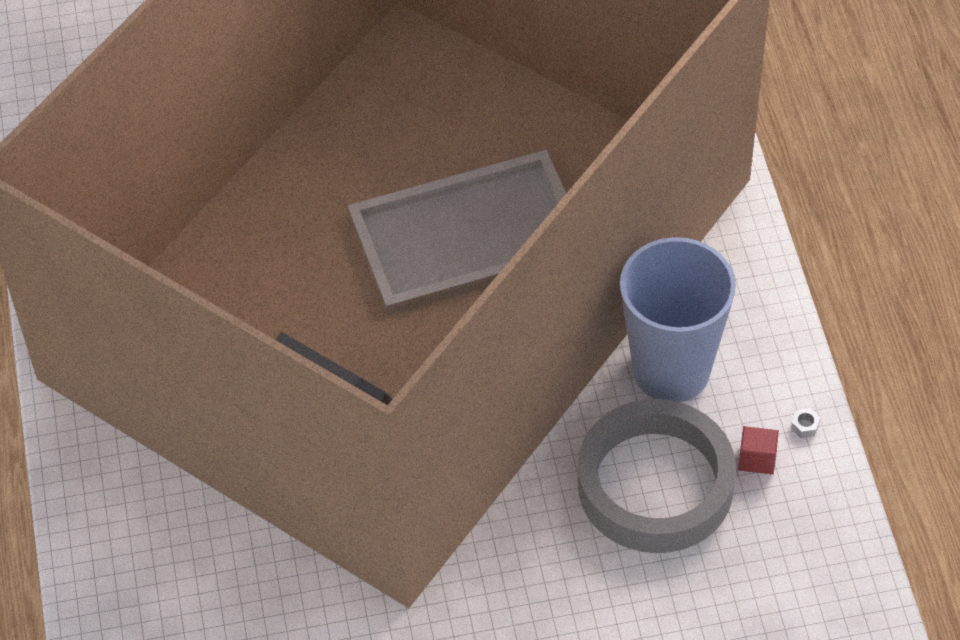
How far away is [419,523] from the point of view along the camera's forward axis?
4.737ft

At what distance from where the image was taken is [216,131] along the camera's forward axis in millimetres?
1641

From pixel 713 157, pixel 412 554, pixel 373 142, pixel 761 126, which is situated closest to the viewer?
pixel 412 554

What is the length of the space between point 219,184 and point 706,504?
0.415 metres

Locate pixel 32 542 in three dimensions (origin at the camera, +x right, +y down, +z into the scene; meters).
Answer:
(-0.421, 0.209, 2.308)

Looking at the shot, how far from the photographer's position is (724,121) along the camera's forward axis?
157.3 centimetres

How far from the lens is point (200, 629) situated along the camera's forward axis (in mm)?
1497

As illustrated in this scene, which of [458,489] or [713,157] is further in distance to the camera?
[713,157]

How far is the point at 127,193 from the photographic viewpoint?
158.0 cm

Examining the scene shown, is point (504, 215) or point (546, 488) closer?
point (546, 488)

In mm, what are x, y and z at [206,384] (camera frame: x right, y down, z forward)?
(-160, 38, 1440)

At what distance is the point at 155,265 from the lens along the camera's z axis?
1651 millimetres

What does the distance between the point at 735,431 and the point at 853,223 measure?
96.9 centimetres

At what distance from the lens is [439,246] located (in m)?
1.650

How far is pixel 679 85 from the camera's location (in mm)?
1466

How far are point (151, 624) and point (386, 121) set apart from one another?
414 millimetres

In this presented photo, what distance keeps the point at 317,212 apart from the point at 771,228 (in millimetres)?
308
